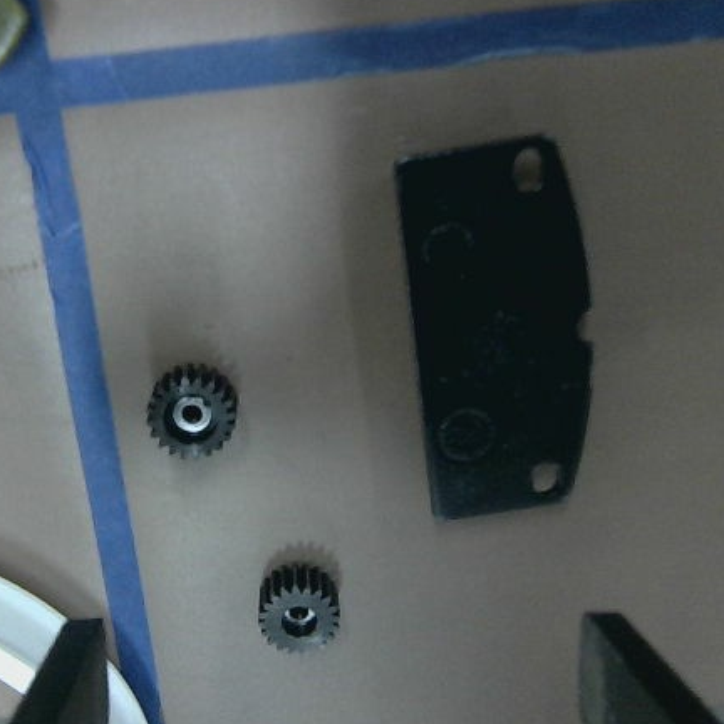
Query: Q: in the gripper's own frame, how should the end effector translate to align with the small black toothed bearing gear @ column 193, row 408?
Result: Left by 33 millimetres and up by 41 millimetres.
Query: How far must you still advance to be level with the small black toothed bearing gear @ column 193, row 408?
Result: 34 millimetres.
